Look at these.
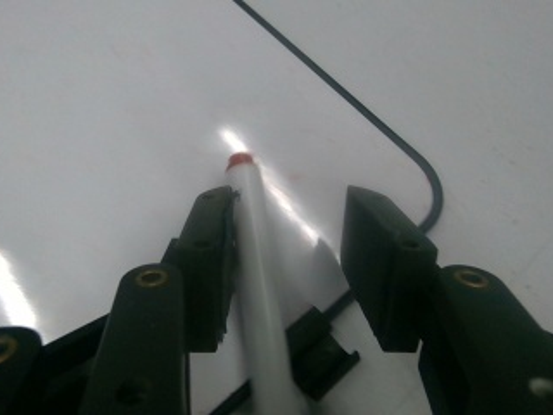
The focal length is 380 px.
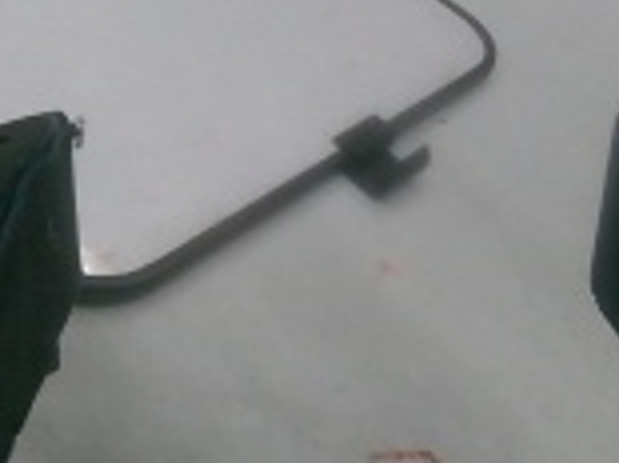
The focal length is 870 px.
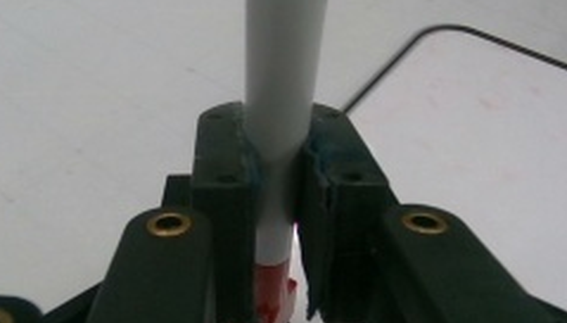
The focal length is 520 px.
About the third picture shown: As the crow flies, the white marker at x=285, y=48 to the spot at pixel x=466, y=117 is 135 mm.
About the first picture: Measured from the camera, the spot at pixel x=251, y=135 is 135 mm away.
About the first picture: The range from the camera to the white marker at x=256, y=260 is 97 mm.
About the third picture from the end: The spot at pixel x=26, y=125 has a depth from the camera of 128 mm.
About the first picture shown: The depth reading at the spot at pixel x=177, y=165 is 127 mm.
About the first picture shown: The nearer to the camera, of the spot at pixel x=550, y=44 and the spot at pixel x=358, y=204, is the spot at pixel x=358, y=204.
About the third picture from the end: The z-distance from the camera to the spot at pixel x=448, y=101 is 157 mm.
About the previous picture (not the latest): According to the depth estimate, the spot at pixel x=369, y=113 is 217 mm from the camera.
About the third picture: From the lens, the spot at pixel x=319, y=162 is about 93 mm away.
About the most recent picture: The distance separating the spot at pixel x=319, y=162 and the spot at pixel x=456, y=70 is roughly 144 mm.
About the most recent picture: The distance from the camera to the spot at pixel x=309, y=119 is 98 mm.
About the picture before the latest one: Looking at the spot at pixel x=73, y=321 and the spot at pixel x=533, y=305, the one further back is the spot at pixel x=533, y=305.
